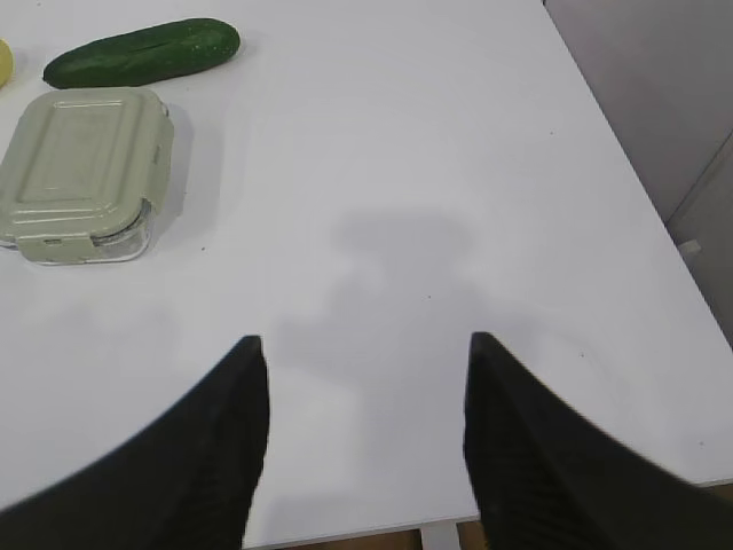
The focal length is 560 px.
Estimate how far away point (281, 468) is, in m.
0.320
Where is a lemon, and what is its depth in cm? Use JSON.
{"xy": [6, 56], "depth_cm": 49.4}
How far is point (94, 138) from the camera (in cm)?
37.9
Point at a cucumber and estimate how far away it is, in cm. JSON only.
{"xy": [187, 46], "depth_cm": 50.3}
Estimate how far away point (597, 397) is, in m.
0.345
